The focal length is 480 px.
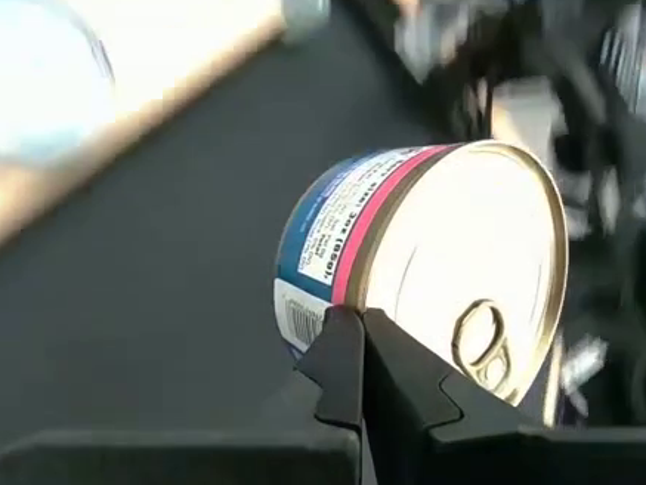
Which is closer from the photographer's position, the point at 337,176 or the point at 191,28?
the point at 337,176

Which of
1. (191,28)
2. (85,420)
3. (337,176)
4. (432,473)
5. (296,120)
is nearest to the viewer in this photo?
(432,473)

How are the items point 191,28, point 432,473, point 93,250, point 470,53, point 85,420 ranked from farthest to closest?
point 470,53 → point 191,28 → point 93,250 → point 85,420 → point 432,473

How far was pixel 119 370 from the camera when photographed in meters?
0.258

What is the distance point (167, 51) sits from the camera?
0.936ft

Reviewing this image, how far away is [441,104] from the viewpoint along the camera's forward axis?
1.875ft

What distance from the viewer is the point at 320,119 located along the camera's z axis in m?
0.430

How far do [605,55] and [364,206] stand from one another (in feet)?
1.444

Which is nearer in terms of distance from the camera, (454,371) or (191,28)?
(454,371)

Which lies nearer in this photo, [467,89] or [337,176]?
[337,176]

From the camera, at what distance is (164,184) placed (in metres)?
0.310

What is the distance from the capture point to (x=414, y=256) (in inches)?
4.75

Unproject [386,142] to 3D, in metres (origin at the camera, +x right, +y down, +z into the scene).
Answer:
(0.064, -0.101, 0.491)

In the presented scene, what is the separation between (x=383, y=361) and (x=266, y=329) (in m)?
0.262

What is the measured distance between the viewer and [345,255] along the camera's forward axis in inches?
4.62

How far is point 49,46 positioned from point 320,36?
1.007ft

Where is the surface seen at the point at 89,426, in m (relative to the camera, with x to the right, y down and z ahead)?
(-0.121, 0.095, 0.240)

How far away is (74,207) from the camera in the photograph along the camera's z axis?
0.267 m

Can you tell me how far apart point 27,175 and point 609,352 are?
317mm

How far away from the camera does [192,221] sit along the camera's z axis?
316mm

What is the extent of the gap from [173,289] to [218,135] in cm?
12.2

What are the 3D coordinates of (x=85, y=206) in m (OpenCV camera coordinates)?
(-0.137, -0.021, 0.271)

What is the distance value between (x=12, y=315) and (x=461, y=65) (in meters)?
0.494
